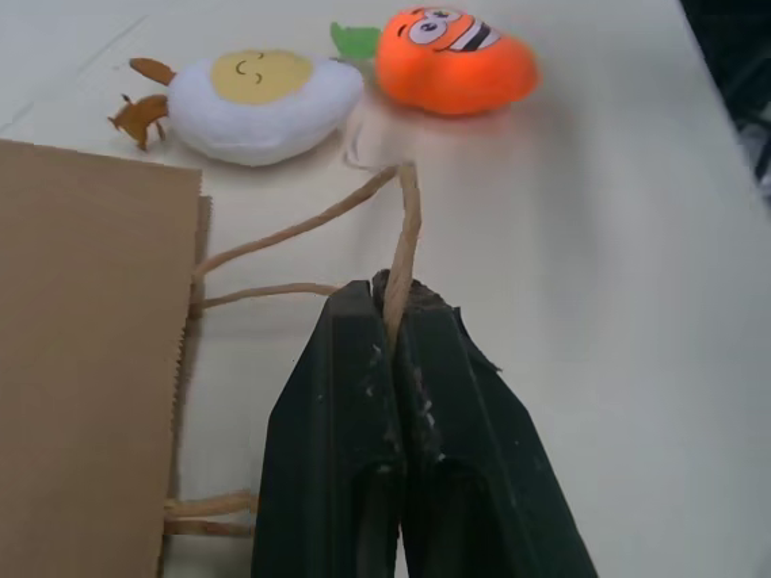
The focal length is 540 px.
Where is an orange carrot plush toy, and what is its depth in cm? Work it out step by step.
Pixel: (454, 56)
Edge pixels: (377, 46), (536, 84)
Span in pixels = sqrt((536 - 377)^2 + (84 - 46)^2) = 163 px
Physical span: about 8.8 cm
Depth = focal length * physical span / span in pixels = 540 * 8.8 / 163 = 29.2 cm
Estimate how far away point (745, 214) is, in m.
0.248
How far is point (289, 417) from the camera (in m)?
0.065
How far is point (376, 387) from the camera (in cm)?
6.4
